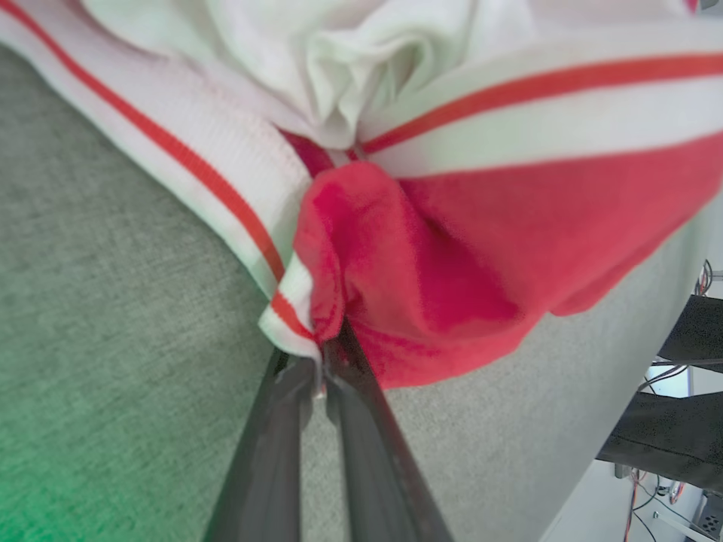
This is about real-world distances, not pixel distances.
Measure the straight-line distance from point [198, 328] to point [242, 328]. The distance is about 1.1 cm.
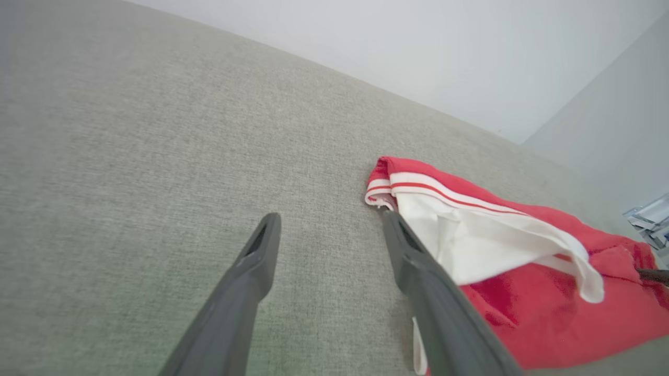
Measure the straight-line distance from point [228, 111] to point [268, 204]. The distance is about 9.7 cm.
